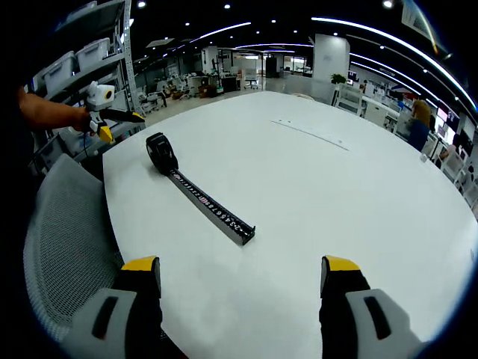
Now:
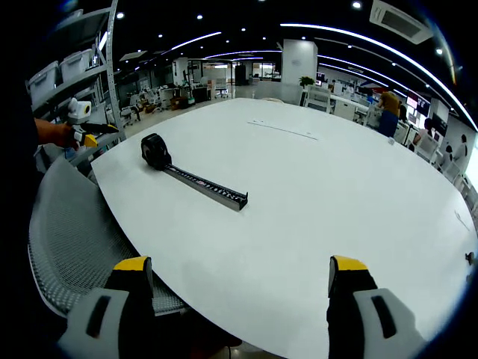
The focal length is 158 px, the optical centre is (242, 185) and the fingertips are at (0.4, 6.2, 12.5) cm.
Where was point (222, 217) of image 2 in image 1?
[221, 250]
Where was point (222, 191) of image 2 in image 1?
[226, 216]
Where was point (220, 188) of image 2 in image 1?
[225, 211]
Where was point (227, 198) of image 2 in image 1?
[230, 228]
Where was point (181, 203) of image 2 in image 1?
[180, 221]
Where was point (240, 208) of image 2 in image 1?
[243, 243]
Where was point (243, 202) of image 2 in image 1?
[247, 237]
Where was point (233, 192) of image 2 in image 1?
[238, 221]
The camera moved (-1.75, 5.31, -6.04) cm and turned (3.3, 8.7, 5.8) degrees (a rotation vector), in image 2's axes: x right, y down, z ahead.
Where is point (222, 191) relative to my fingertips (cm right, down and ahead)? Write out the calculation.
Match in image 1: (226, 216)
Lens distortion: small
Without the rotation = (226, 216) rotated by (-3.3, -8.7, -5.8) degrees = (205, 229)
Shift in y = 229 - 191 = 38 px
Pixels from centre = 229 - 185 = 44 px
Depth = (focal length × move down - pixels from centre × move ahead) / shift = (158 × 5.31 - 44 × (-6.04)) / 38 = (838.98 - (-265.76)) / 38 = 1104.74 / 38 = 29.1 cm
Right of the camera = (x - centre x) × depth / focal length = (222 - 242) × 29.1 / 158 = -3.7 cm
Down from the camera = (y - centre y) × depth / focal length = (191 - 185) × 29.1 / 158 = 1.1 cm
From the fingertips = (right, down, depth) - fingertips = (-3.7, 1.1, 29.1) - (0.4, 6.2, 12.5) = (-4.1, -5.1, 16.6) cm
Would closing now pinch that exact spot? no
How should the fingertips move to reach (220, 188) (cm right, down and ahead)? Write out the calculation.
Match in image 1: (225, 211)
Lens distortion: small
Without the rotation = (225, 211) rotated by (-3.3, -8.7, -5.8) degrees = (203, 224)
Shift in y = 224 - 188 = 36 px
Pixels from centre = 224 - 185 = 39 px
Depth = (focal length × move down - pixels from centre × move ahead) / shift = (158 × 5.31 - 39 × (-6.04)) / 36 = (838.98 - (-235.56)) / 36 = 1074.54 / 36 = 29.8 cm
Right of the camera = (x - centre x) × depth / focal length = (220 - 242) × 29.8 / 158 = -4.1 cm
Down from the camera = (y - centre y) × depth / focal length = (188 - 185) × 29.8 / 158 = 0.6 cm
From the fingertips = (right, down, depth) - fingertips = (-4.1, 0.6, 29.8) - (0.4, 6.2, 12.5) = (-4.5, -5.6, 17.3) cm
Would closing now pinch that exact spot? no
